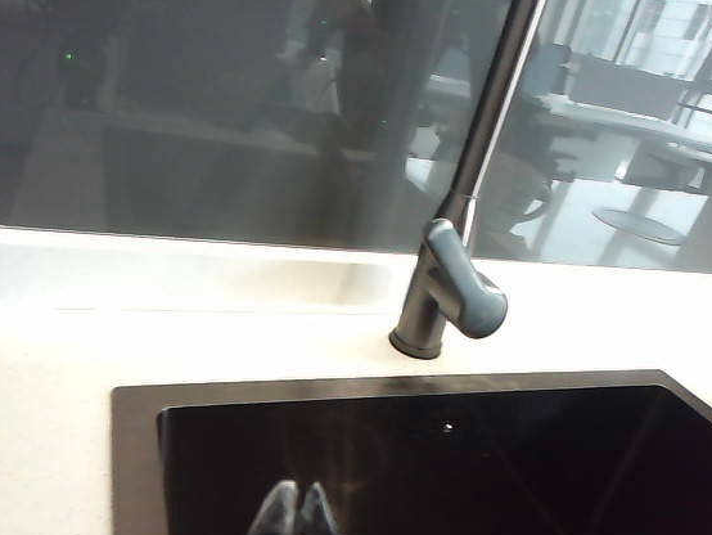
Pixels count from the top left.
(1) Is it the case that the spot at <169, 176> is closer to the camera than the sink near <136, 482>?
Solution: No
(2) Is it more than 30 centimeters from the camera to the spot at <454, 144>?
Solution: Yes
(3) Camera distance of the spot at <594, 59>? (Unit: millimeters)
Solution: 537 millimeters
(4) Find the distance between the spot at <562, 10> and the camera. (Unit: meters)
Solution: 0.502 meters
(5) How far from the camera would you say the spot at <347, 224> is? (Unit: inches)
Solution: 20.6 inches
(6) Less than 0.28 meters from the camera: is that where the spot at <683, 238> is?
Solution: No
